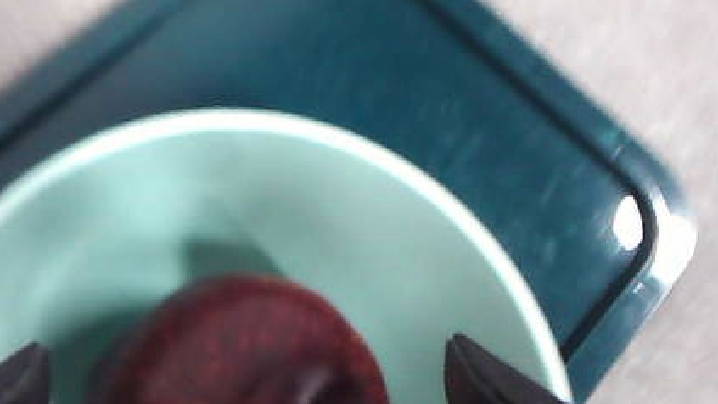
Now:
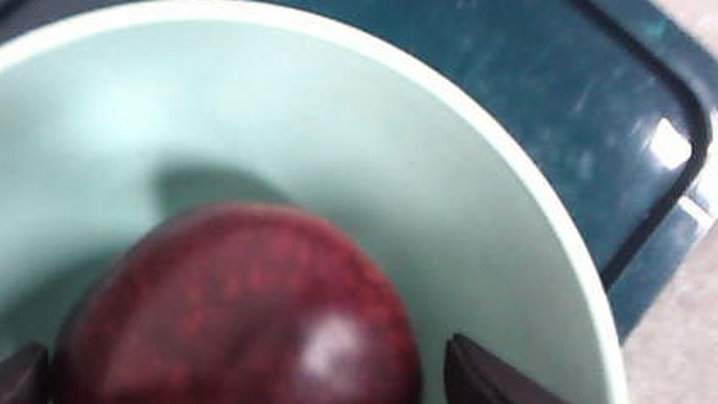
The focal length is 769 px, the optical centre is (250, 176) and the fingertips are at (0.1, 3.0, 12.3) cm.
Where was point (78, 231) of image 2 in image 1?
[112, 290]
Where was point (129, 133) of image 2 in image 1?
[163, 216]
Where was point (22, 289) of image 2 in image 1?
[62, 336]
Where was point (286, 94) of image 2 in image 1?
[297, 189]
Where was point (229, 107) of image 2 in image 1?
[247, 198]
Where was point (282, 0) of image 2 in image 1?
[292, 107]
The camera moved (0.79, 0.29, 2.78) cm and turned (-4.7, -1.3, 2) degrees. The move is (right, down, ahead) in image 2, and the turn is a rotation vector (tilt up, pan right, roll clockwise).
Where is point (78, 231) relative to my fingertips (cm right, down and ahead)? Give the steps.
Match in image 1: (112, 290)
Lens distortion: small
Without the rotation = (112, 290) rotated by (4.7, 1.3, -2) degrees = (134, 230)
Shift in x = 134 - 78 = 56 px
Pixels from centre = 134 - 250 = -116 px
Depth = (focal length · move right - pixels from centre · move ahead) / shift = (769 · 0.79 - (-116) · 2.78) / 56 = (607.51 - (-322.48)) / 56 = 929.99 / 56 = 16.6 cm
Right of the camera = (x - centre x) · depth / focal length = (78 - 250) · 16.6 / 769 = -3.7 cm
Down from the camera = (y - centre y) · depth / focal length = (231 - 176) · 16.6 / 769 = 1.2 cm
From the fingertips = (right, down, depth) - fingertips = (-3.7, 1.2, 16.6) - (0.1, 3.0, 12.3) = (-3.8, -1.8, 4.3) cm
Between the fingers? no
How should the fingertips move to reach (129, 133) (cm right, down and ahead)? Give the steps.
Match in image 1: (163, 216)
Lens distortion: small
Without the rotation = (163, 216) rotated by (4.7, 1.3, -2) degrees = (181, 156)
Shift in x = 181 - 129 = 52 px
Pixels from centre = 181 - 250 = -69 px
Depth = (focal length · move right - pixels from centre · move ahead) / shift = (769 · 0.79 - (-69) · 2.78) / 52 = (607.51 - (-191.82)) / 52 = 799.33 / 52 = 15.4 cm
Right of the camera = (x - centre x) · depth / focal length = (129 - 250) · 15.4 / 769 = -2.4 cm
Down from the camera = (y - centre y) · depth / focal length = (133 - 176) · 15.4 / 769 = -0.9 cm
From the fingertips = (right, down, depth) - fingertips = (-2.4, -0.9, 15.4) - (0.1, 3.0, 12.3) = (-2.5, -3.9, 3.1) cm
Between the fingers? no
